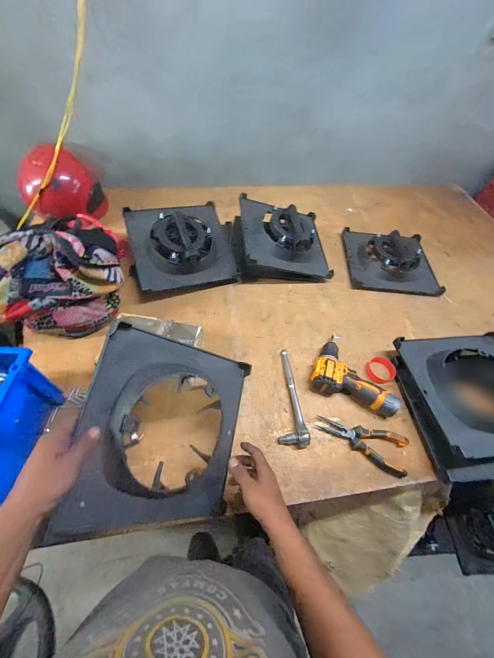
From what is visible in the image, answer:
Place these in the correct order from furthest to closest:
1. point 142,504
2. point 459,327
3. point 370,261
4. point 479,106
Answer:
point 479,106, point 370,261, point 459,327, point 142,504

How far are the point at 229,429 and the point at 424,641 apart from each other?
1.462 m

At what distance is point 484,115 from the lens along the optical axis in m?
1.088

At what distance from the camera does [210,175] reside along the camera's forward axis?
1.183 m

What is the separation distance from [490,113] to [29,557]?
7.718 ft

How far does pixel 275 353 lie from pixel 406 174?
3.908 ft

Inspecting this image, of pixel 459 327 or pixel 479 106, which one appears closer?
pixel 459 327

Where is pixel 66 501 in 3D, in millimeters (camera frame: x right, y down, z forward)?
(-242, 232, 363)

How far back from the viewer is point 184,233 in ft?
2.534

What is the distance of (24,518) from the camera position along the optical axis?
1.014 feet

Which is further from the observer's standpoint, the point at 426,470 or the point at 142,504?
the point at 426,470

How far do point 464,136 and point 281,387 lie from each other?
1.382 metres

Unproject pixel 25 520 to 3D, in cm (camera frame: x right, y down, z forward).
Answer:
(-25.4, 22.0, 30.9)

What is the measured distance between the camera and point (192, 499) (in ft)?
1.620

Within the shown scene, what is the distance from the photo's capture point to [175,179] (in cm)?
116.1

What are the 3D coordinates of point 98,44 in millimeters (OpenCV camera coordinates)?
(-442, -849, 807)

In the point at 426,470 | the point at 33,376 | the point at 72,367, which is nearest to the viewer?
the point at 33,376

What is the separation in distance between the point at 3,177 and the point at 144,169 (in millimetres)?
569

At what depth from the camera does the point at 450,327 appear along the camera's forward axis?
0.805m

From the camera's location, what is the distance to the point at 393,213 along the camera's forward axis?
3.827ft

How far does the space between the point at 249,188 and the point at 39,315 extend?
3.286 ft

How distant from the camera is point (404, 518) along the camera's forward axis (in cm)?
70.4
